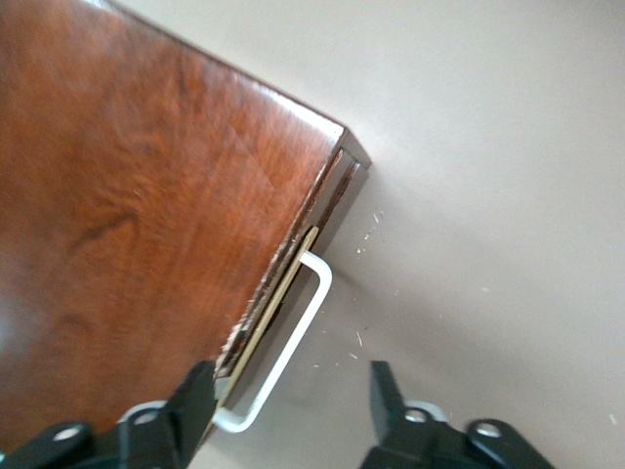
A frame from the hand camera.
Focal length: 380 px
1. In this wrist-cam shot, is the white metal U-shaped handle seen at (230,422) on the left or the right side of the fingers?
left
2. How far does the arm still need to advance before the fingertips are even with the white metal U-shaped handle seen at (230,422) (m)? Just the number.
0.14
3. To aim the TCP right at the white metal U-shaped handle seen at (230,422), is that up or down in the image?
down
